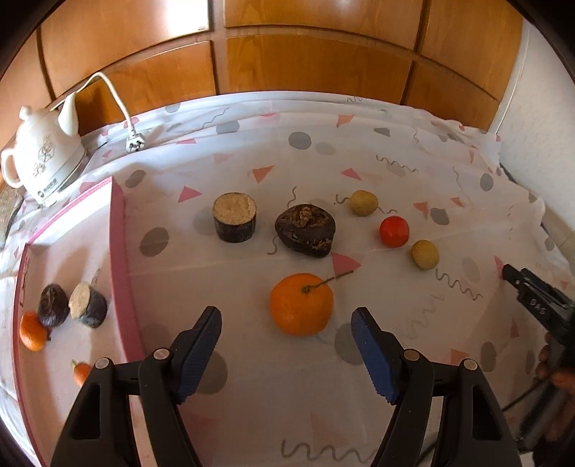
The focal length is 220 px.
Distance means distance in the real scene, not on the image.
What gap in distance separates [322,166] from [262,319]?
0.186 m

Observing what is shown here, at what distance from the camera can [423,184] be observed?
24.7 cm

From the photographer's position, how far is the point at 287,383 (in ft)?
0.398

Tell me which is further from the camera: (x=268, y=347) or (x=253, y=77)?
(x=253, y=77)

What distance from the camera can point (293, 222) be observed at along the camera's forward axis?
0.168 m

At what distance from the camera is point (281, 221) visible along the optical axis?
0.175 m

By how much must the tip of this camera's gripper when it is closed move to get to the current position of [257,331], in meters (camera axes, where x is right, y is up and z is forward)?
(-0.019, -0.020, 0.010)

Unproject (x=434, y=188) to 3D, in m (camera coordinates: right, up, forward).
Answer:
(0.204, 0.085, 0.246)

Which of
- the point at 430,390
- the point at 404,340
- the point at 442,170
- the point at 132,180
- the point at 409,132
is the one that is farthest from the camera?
the point at 409,132

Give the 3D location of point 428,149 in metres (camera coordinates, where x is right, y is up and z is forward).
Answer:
(0.238, 0.167, 0.284)

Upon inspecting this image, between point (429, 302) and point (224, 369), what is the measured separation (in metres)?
0.169

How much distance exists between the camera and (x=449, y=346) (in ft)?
0.432

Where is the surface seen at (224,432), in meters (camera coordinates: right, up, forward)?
(-0.039, -0.114, 0.099)

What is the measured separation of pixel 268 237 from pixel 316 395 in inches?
5.00

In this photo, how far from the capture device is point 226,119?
0.291 metres

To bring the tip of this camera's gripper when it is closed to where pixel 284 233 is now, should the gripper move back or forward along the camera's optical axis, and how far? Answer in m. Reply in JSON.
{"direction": "forward", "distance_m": 0.040}

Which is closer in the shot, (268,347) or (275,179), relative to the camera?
(268,347)

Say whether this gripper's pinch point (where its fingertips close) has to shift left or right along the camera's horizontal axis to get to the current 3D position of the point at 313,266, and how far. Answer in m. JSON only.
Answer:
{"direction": "right", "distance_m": 0.022}

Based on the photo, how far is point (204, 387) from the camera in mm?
115

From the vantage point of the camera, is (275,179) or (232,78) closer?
(275,179)

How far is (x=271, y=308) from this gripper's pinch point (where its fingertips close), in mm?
9

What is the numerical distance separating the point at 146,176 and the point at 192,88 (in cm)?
21.3

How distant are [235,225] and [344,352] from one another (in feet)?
0.392

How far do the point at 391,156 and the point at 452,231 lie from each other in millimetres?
140

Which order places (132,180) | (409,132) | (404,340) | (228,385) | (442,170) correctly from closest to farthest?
1. (228,385)
2. (404,340)
3. (132,180)
4. (442,170)
5. (409,132)

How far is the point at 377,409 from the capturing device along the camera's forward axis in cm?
10.9

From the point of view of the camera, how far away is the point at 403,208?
217 millimetres
